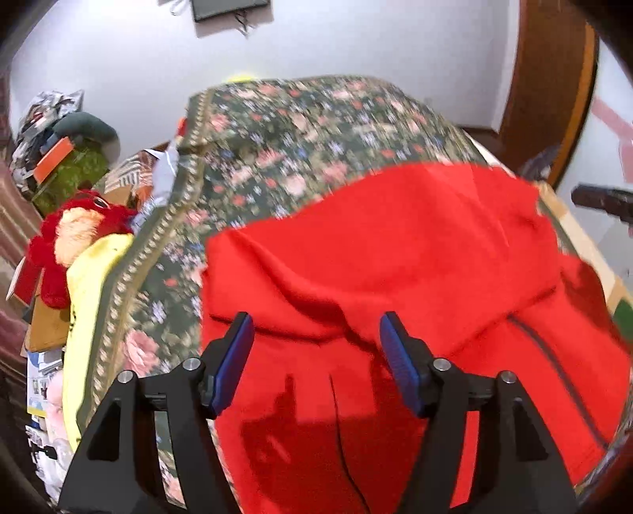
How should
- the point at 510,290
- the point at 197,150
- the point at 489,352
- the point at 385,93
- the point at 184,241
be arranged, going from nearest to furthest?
the point at 489,352
the point at 510,290
the point at 184,241
the point at 197,150
the point at 385,93

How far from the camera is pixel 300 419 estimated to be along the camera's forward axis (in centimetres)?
16.8

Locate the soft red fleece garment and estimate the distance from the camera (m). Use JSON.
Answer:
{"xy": [395, 269], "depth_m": 0.228}

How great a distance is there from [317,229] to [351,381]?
0.172 m

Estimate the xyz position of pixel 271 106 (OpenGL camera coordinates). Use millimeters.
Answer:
(-110, 365, -509)

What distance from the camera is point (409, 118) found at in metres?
0.498

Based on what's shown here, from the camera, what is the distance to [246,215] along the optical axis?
0.382 meters

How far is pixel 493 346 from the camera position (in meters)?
0.143

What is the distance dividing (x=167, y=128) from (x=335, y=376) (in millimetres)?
1603

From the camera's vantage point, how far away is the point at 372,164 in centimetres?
34.5

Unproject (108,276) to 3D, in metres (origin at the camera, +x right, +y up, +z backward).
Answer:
(-0.285, -0.030, -0.242)

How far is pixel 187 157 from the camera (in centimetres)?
44.7

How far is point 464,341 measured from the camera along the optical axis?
0.497 ft

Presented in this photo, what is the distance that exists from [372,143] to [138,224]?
20.47 inches

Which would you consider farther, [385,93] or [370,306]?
[385,93]

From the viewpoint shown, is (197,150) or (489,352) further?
(197,150)

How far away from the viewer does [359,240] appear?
0.260 meters

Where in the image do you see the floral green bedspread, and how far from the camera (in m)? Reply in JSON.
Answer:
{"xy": [300, 131], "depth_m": 0.524}

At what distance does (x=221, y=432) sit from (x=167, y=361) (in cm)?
9.3
